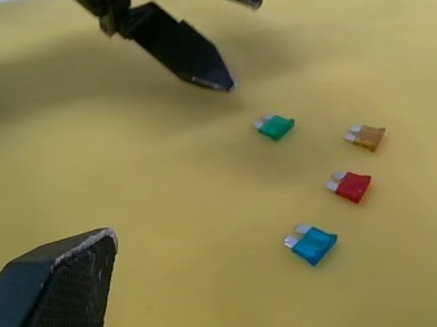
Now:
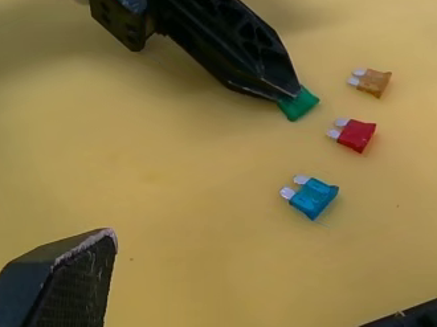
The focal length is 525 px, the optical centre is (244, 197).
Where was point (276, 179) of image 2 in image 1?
[279, 229]
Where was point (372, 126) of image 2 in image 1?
[368, 178]
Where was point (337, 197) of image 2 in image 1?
[336, 245]
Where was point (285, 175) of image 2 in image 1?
[288, 225]
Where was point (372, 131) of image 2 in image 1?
[368, 183]
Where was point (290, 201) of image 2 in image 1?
[293, 249]
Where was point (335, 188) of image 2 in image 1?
[334, 236]
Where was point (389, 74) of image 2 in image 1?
[383, 130]
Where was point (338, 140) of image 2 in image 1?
[336, 192]
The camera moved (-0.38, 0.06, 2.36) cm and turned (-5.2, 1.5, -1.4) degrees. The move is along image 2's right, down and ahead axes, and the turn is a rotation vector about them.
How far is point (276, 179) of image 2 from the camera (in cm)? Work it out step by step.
Same point in image 1: (279, 229)
Lens distortion: small
Without the rotation = (279, 229) rotated by (5.2, -1.5, 1.4) degrees = (265, 182)
Shift in x = 265 - 276 = -11 px
Pixels from centre = 265 - 244 = 21 px
Depth = (focal length * move right - pixels from centre * move ahead) / shift = (525 * (-0.38) - 21 * 2.36) / (-11) = (-199.5 - 49.56) / (-11) = -249.06 / (-11) = 22.6 cm
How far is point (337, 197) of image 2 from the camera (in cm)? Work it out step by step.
Same point in image 1: (336, 245)
Lens distortion: small
Without the rotation = (336, 245) rotated by (5.2, -1.5, 1.4) degrees = (321, 199)
Shift in x = 321 - 337 = -16 px
Pixels from centre = 321 - 244 = 77 px
Depth = (focal length * move right - pixels from centre * move ahead) / shift = (525 * (-0.38) - 77 * 2.36) / (-16) = (-199.5 - 181.72) / (-16) = -381.22 / (-16) = 23.8 cm
